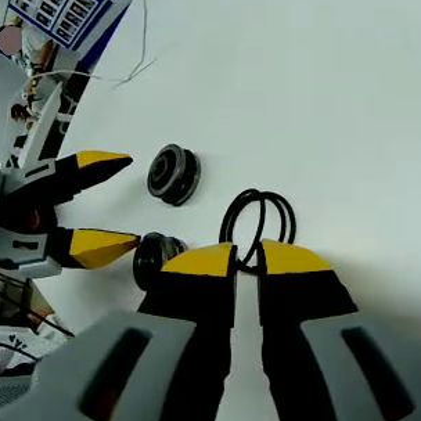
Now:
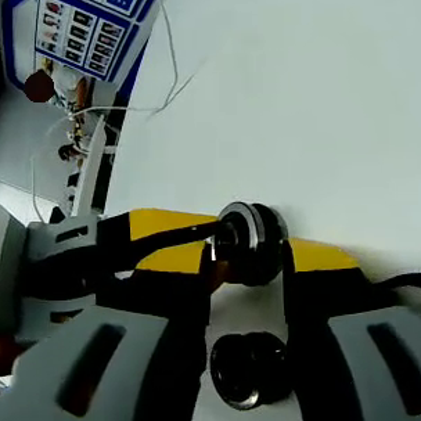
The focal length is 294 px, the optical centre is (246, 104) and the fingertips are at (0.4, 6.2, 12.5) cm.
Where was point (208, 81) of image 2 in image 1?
[174, 66]
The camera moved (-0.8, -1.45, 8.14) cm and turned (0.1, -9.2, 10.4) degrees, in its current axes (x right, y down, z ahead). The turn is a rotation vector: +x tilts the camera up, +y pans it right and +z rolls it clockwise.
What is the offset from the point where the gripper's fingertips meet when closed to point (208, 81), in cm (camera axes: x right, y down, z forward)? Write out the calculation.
In image 1: (174, 66)
Lens distortion: small
Without the rotation = (174, 66) rotated by (-0.1, 9.2, -10.4) degrees = (217, 77)
Parallax in x = 217 - 208 = 9 px, too small to triangulate
Depth ≈ 29.5 cm
Right of the camera = (x - centre x) · depth / focal length = (208 - 246) · 29.5 / 294 = -3.8 cm
Down from the camera = (y - centre y) · depth / focal length = (81 - 104) · 29.5 / 294 = -2.3 cm
From the fingertips = (right, down, depth) - fingertips = (-3.8, -2.3, 29.5) - (0.4, 6.2, 12.5) = (-4.2, -8.5, 17.0) cm
Would closing now pinch that exact spot? no
